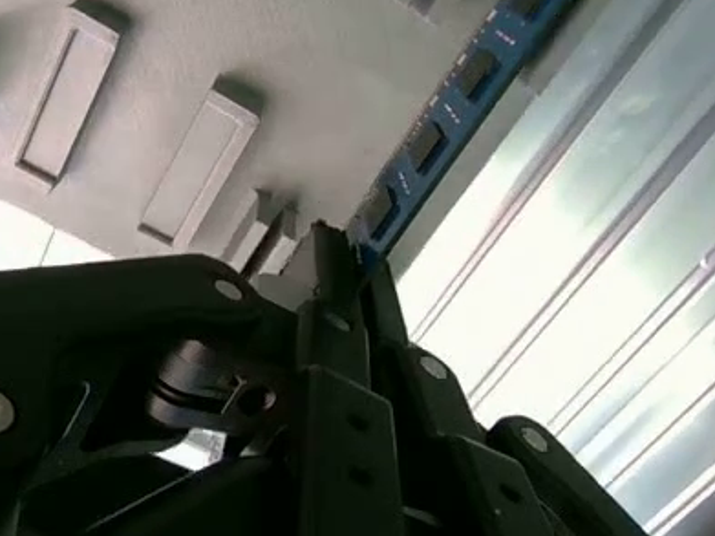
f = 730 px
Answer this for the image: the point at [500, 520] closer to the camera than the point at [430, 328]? Yes.
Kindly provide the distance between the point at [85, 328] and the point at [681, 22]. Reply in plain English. Between the point at [85, 328] and the point at [681, 22], the distance is 0.218 m.
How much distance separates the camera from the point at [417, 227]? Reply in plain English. Seen from the camera, the point at [417, 227] lies at a depth of 0.260 m.
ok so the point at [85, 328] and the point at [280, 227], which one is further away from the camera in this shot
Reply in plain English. Of the point at [85, 328] and the point at [280, 227], the one sitting further away is the point at [280, 227].
